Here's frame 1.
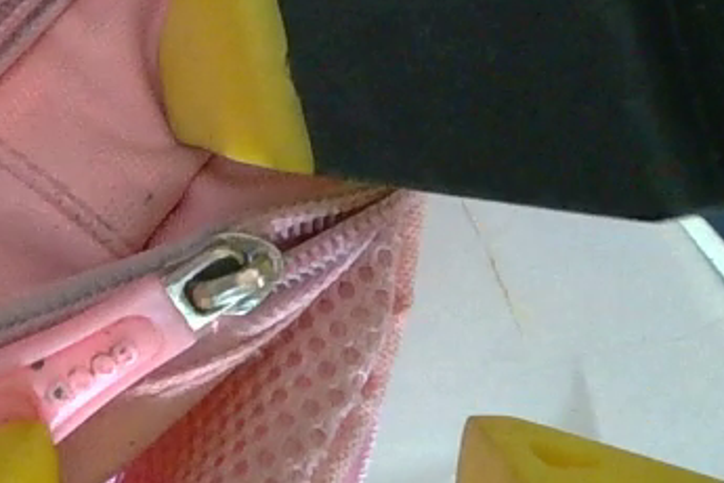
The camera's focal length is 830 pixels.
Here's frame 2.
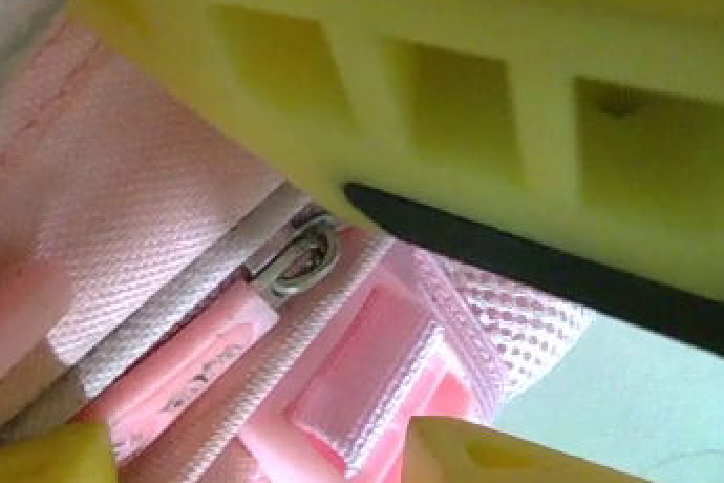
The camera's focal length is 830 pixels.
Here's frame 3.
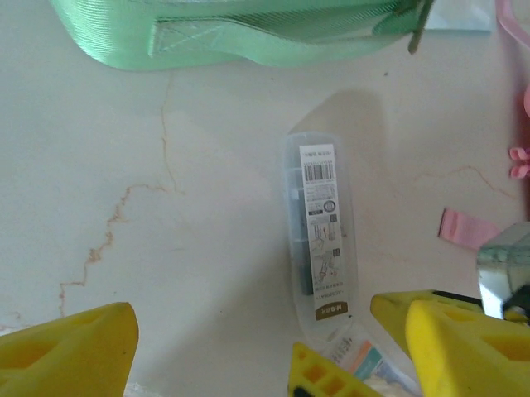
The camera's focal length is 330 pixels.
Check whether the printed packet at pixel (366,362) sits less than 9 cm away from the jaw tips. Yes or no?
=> No
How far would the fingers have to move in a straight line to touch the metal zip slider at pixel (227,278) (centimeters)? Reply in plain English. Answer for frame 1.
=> Something like 2.1 cm.
